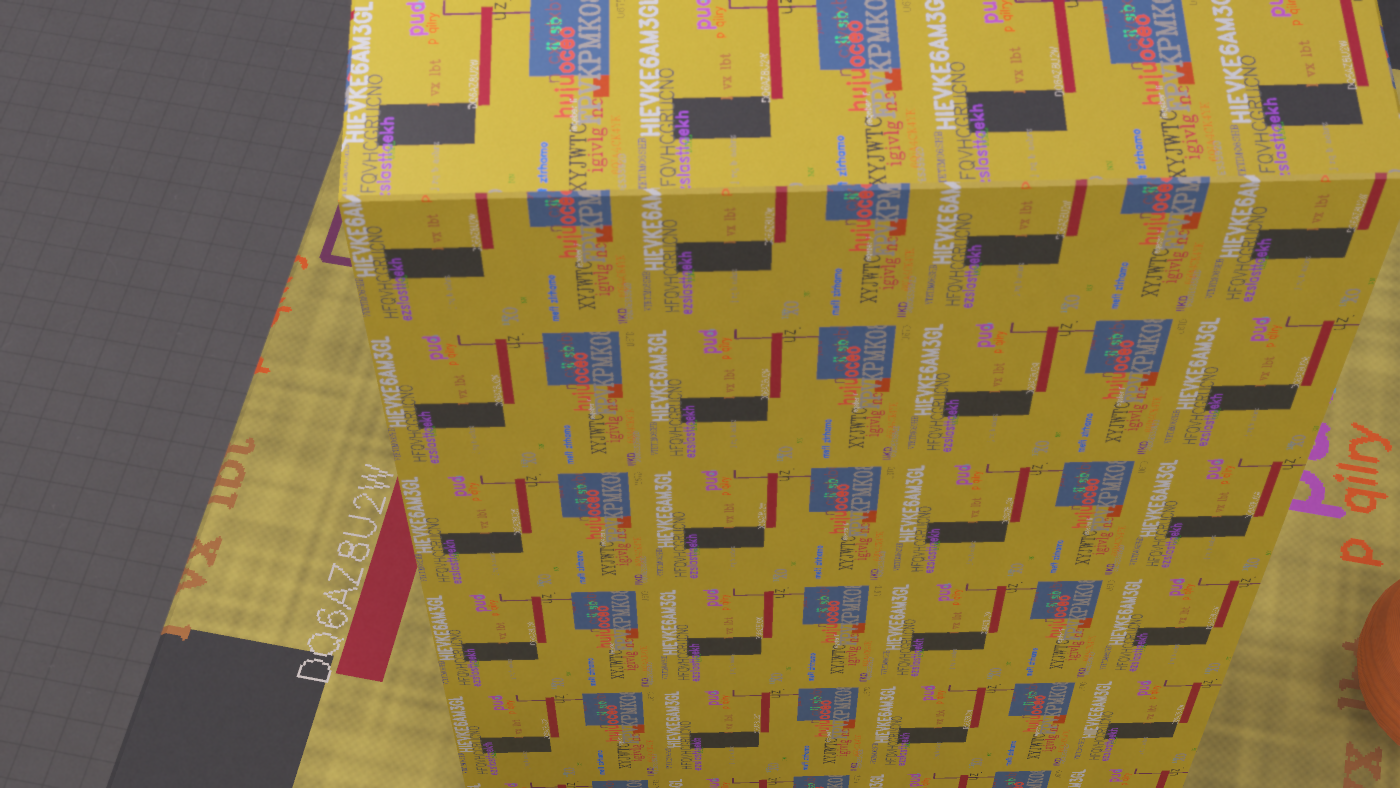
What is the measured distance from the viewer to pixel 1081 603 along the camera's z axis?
58.8 centimetres

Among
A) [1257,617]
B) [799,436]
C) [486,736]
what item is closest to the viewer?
[799,436]

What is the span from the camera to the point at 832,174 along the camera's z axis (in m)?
0.45

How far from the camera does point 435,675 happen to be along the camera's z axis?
0.71m

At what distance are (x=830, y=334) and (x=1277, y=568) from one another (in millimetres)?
280

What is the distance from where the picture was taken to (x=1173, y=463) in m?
0.53

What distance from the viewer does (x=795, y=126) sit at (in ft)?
1.50

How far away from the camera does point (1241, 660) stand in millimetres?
708

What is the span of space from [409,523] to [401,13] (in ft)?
0.41

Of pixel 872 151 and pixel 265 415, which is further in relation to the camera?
pixel 265 415

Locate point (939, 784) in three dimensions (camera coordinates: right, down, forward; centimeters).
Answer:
(6.4, 10.5, 67.5)

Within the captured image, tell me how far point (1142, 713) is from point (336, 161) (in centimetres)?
32.2

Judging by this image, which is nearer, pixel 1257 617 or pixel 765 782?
pixel 765 782

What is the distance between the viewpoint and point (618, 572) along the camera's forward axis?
0.57 m

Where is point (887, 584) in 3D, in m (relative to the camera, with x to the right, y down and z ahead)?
(0.043, 0.044, 0.578)

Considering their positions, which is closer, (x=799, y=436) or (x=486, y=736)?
(x=799, y=436)

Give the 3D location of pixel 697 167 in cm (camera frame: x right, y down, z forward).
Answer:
(0.0, -4.1, 45.2)

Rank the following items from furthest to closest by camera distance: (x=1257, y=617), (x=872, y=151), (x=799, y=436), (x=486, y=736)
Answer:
(x=1257, y=617)
(x=486, y=736)
(x=799, y=436)
(x=872, y=151)

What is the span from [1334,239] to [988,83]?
7.1 centimetres

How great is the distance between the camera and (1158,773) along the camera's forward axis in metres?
0.67

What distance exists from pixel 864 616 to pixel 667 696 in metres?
0.06

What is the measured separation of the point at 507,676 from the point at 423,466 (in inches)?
4.00

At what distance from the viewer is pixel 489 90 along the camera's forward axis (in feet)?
1.52
